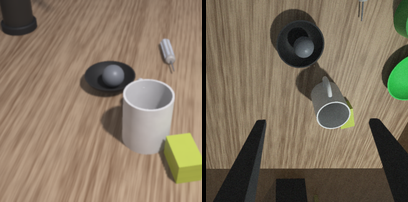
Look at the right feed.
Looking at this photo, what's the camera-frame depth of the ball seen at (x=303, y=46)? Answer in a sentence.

The ball seen at (x=303, y=46) is at a depth of 0.37 m.

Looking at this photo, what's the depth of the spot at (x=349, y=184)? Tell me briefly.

The spot at (x=349, y=184) is at a depth of 2.28 m.

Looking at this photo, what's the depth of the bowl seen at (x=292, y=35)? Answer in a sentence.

The bowl seen at (x=292, y=35) is at a depth of 0.39 m.

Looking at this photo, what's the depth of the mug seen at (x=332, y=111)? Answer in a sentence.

The mug seen at (x=332, y=111) is at a depth of 0.48 m.

